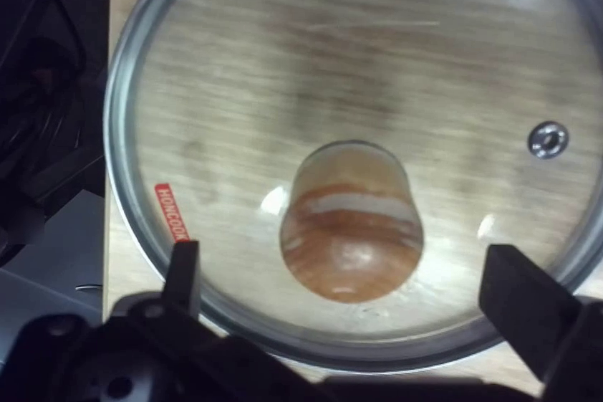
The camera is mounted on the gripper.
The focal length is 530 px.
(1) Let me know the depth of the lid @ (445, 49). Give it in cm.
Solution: 17.3 cm
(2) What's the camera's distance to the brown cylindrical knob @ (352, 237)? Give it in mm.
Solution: 119 mm
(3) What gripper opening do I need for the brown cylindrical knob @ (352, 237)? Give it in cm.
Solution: 3.4 cm
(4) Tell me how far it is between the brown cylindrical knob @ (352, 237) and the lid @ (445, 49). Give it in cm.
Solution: 8.9 cm
